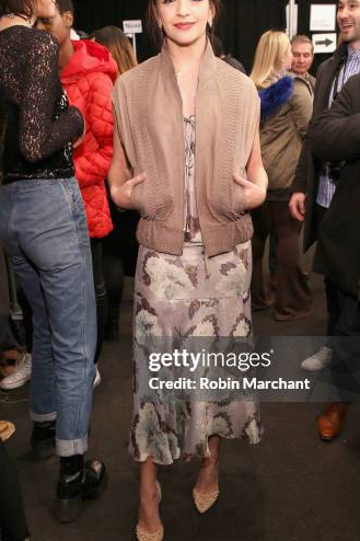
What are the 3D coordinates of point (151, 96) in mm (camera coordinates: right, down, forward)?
(-74, -449, 1362)

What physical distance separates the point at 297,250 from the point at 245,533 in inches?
72.1

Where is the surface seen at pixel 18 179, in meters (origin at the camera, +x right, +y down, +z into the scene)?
(-0.46, -0.26, 1.51)

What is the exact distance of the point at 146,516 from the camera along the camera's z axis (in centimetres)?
163

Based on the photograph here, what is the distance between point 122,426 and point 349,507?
3.13 feet

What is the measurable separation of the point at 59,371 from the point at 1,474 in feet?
1.40

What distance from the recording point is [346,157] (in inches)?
73.3

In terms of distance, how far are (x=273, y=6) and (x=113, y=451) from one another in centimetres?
692

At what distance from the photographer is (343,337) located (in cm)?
217

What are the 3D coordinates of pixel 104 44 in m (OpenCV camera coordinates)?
(-0.40, -1.19, 2.76)

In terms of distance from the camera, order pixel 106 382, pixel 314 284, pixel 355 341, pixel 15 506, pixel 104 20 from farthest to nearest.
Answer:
pixel 104 20
pixel 314 284
pixel 106 382
pixel 355 341
pixel 15 506

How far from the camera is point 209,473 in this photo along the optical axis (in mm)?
1759

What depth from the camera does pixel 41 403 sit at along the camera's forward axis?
6.45 feet

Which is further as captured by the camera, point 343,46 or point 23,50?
point 343,46

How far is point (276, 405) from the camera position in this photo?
2401mm

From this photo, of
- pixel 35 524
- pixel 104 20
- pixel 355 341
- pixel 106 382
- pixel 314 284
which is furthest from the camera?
pixel 104 20

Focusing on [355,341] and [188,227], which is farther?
[355,341]

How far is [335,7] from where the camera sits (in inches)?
275

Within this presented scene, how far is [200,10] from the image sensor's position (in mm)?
1309

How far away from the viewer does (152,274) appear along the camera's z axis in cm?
145

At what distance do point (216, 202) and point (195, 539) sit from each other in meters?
1.06

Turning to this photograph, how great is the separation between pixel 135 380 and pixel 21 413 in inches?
40.7

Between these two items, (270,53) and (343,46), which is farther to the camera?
(270,53)
